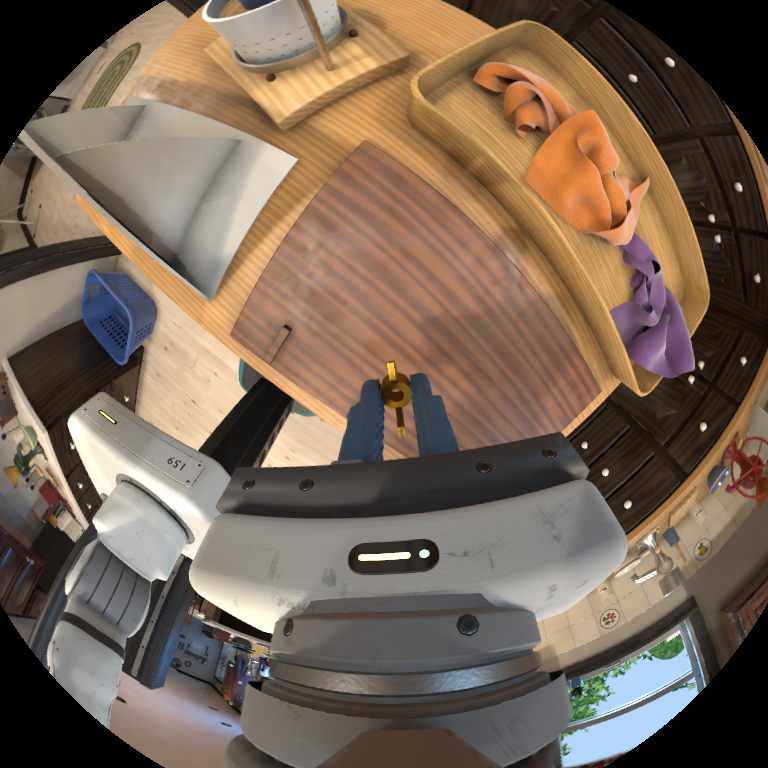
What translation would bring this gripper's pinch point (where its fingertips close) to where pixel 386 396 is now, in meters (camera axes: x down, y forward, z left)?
(0.003, -0.010, 0.006)

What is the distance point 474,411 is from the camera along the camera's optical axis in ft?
1.043

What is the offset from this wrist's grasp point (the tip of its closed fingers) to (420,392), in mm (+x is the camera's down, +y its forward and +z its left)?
(0, -28, -11)

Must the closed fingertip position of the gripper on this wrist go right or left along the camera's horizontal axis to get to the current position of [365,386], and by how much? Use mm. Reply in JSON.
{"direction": "left", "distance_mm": 18}

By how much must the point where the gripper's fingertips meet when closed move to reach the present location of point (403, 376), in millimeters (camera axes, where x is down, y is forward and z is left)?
(-9, -5, -4)

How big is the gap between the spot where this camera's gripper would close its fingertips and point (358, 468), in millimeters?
92

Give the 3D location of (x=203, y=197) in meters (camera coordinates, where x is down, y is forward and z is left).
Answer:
(-0.216, 0.204, 0.209)

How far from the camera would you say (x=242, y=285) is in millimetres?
261

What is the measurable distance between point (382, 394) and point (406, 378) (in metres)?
0.018

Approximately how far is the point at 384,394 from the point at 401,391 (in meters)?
0.015

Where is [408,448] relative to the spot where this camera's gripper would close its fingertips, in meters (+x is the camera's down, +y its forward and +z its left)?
(0.082, 0.182, -0.025)

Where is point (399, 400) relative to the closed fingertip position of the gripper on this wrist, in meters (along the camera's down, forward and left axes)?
(0.006, -0.007, -0.001)

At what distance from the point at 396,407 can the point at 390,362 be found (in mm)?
34

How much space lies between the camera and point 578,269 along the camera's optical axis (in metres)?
0.189

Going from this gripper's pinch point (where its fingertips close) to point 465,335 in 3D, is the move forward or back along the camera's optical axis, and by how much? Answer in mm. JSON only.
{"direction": "forward", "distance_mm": 111}

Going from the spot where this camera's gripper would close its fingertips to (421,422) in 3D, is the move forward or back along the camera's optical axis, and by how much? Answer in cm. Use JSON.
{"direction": "back", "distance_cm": 5.1}

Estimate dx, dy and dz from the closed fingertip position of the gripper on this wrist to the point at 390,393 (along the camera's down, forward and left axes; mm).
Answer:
(2, -2, 4)

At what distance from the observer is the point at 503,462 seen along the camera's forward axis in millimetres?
67

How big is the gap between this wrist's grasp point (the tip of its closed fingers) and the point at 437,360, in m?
0.138

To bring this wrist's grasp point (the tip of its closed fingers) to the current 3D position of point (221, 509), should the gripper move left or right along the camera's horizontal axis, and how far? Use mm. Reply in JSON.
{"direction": "left", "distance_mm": 57}
